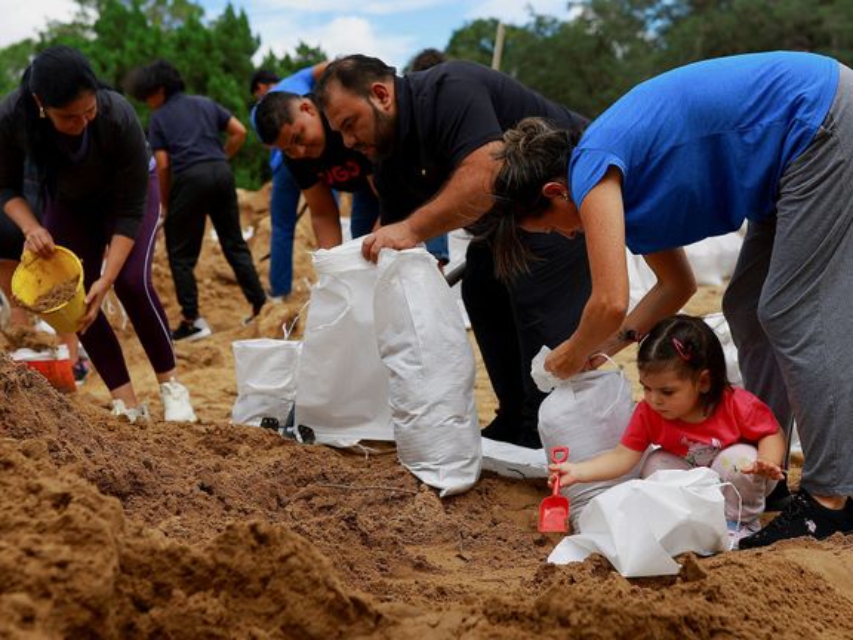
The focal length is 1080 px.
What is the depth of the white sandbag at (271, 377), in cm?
430.9
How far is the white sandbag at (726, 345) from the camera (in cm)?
423.0
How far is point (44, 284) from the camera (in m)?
4.215
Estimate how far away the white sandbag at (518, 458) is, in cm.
382.4
